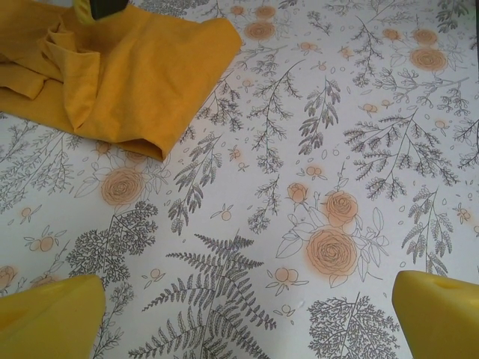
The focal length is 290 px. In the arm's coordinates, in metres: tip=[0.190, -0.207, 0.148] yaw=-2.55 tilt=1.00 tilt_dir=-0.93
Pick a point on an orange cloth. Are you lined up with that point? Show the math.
Orange cloth: pixel (125, 80)
Going straight down, the gripper lands at: (261, 324)
Offset right in the picture ≈ -0.133 m
Offset up in the picture ≈ 0.228 m
Picture right, in the arm's axes = (cos(yaw), sin(yaw)) = (cos(-2.55), sin(-2.55)) = (-0.830, -0.558)
Picture up, in the arm's axes = (-sin(yaw), cos(yaw)) = (0.558, -0.830)
Move = offset right * picture right + offset up * picture up = -0.133 * (-0.830, -0.558) + 0.228 * (0.558, -0.830) = (0.238, -0.115) m
Goal = tip + move = (0.190, -0.207) + (0.238, -0.115) = (0.428, -0.322) m
Length of the move = sqrt(0.238^2 + (-0.115)^2) = 0.264 m
Lined up (within 0.02 m)? 0.264 >= 0.02, so no
